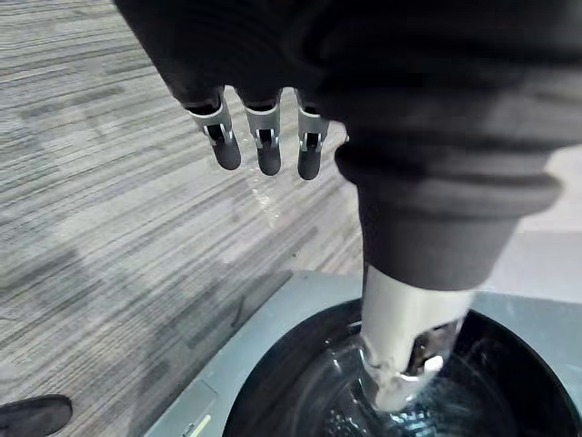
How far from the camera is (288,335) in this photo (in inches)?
20.90

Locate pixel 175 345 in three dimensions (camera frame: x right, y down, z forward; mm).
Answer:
(-254, 246, 572)

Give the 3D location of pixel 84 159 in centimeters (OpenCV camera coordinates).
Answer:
(-38.1, -12.0, 49.2)

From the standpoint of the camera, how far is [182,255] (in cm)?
59.4

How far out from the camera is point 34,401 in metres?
0.425

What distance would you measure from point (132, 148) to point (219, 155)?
487 mm

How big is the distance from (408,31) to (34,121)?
62.6 cm

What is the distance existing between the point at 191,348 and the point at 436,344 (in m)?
0.618

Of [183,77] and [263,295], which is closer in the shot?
[183,77]

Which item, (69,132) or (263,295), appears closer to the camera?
(69,132)

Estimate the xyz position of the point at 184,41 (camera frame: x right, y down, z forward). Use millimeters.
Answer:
(-26, -43, 63)

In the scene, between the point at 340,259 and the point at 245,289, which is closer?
the point at 245,289

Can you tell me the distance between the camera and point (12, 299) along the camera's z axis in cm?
41.9

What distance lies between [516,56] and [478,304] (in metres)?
0.513

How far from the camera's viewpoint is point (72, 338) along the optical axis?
1.523 ft

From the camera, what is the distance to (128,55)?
547 millimetres

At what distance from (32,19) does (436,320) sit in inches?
28.47

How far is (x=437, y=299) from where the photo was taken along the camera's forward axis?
7.2 centimetres

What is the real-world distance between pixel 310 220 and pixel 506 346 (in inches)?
23.08

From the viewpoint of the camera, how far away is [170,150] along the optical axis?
1.934 feet

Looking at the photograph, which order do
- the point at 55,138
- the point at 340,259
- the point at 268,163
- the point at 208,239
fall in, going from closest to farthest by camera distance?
1. the point at 268,163
2. the point at 55,138
3. the point at 208,239
4. the point at 340,259

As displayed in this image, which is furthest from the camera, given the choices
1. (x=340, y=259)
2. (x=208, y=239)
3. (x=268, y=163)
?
(x=340, y=259)

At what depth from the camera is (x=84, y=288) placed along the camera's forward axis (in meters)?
0.480
